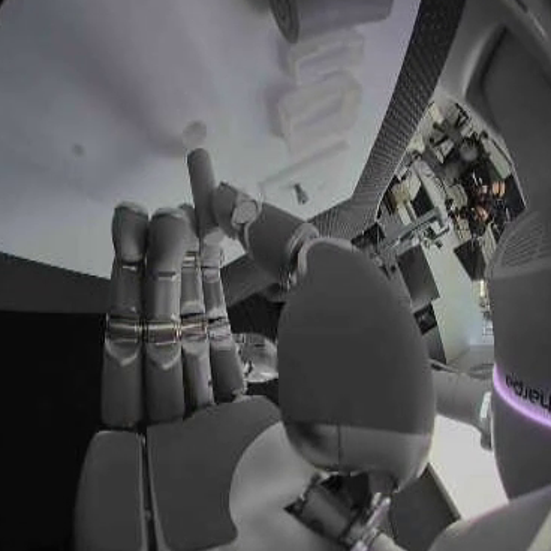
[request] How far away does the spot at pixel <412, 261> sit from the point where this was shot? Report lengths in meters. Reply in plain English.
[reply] In camera coordinates, the spot at pixel <412, 261> has a depth of 1.205 meters.
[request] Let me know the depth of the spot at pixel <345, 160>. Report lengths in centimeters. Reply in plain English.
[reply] From the viewpoint of this photo, the spot at pixel <345, 160> is 24.6 centimeters away.
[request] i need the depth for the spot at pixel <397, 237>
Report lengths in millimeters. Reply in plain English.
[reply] The spot at pixel <397, 237> sits 1183 millimeters from the camera.
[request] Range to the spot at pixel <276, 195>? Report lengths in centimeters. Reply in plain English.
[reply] The spot at pixel <276, 195> appears at a camera distance of 24.0 centimeters.
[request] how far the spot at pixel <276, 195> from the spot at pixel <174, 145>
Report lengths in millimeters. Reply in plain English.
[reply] Straight-line distance, the spot at pixel <276, 195> to the spot at pixel <174, 145>: 140 millimeters.
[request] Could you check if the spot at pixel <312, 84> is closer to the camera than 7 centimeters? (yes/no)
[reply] no
